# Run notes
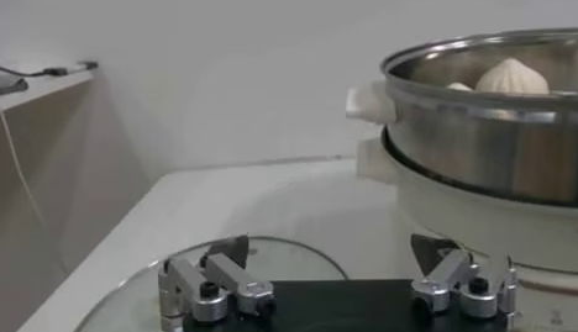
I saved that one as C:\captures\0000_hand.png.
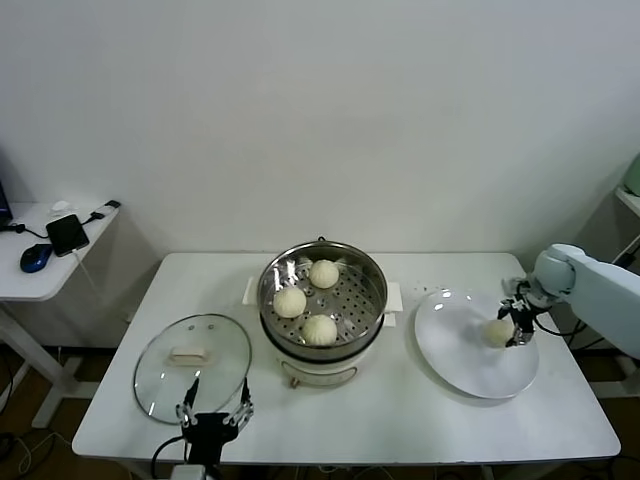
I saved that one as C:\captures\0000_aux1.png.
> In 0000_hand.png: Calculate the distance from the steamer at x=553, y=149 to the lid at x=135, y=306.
Approximately 17 in
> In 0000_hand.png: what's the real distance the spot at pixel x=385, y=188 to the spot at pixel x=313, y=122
Approximately 7 in
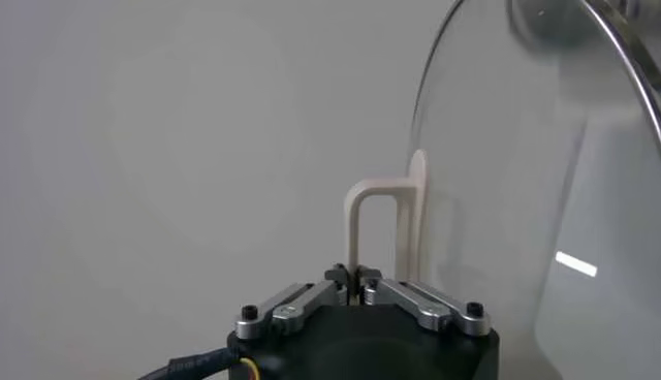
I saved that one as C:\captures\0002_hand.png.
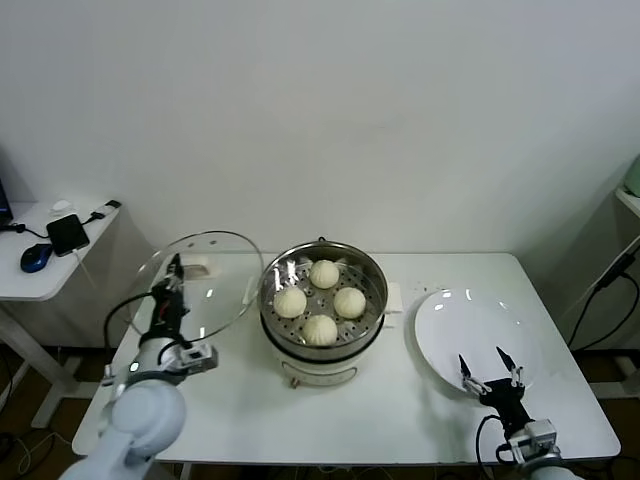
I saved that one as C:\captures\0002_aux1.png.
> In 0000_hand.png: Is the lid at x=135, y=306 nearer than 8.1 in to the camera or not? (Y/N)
N
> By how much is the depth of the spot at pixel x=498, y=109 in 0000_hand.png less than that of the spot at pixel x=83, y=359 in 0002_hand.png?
17 in
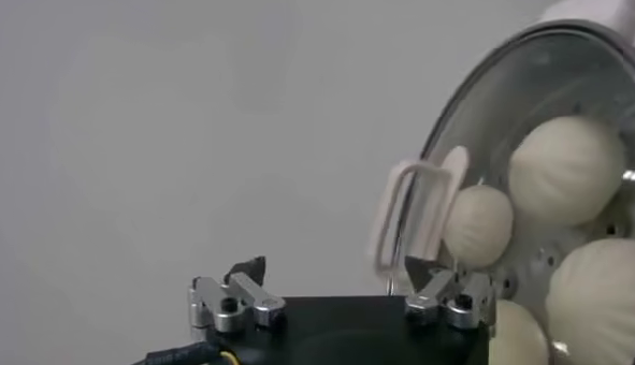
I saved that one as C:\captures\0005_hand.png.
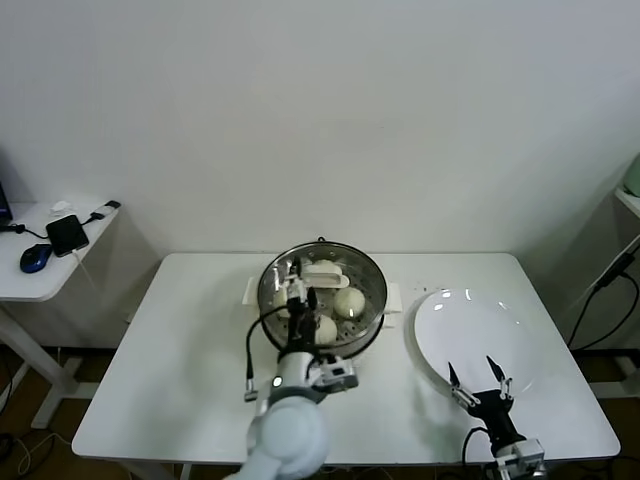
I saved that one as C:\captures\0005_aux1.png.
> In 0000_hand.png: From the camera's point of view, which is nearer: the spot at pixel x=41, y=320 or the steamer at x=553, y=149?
The steamer at x=553, y=149
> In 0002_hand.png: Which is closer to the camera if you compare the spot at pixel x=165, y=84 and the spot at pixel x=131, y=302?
The spot at pixel x=165, y=84
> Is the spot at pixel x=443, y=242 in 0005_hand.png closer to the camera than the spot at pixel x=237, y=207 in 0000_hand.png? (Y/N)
Y
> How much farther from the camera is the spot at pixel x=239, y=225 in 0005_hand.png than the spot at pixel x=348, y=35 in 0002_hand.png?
3 in
